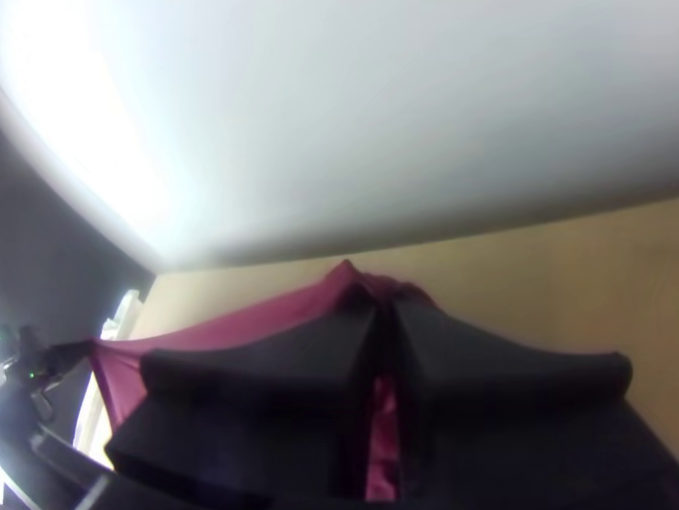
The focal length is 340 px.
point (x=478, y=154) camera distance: 32 centimeters
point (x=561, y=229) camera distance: 20 centimeters
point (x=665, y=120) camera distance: 18 centimeters
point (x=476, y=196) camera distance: 37 centimeters
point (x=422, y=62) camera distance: 25 centimeters
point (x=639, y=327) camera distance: 13 centimeters
